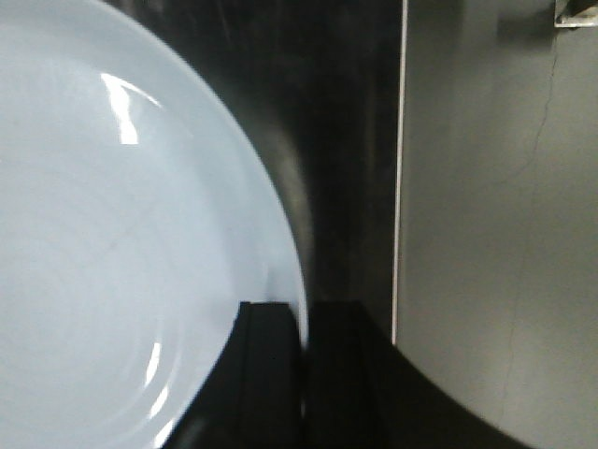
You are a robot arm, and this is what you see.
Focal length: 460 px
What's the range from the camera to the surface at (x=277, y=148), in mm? Depth: 170 mm.
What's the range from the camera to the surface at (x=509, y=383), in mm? Depth: 998 mm.
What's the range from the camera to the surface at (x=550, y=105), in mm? Depth: 897 mm.
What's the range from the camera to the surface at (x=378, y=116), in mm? Depth: 167 mm.
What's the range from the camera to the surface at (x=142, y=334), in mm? Depth: 140 mm.
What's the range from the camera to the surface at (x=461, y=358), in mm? Depth: 989 mm.
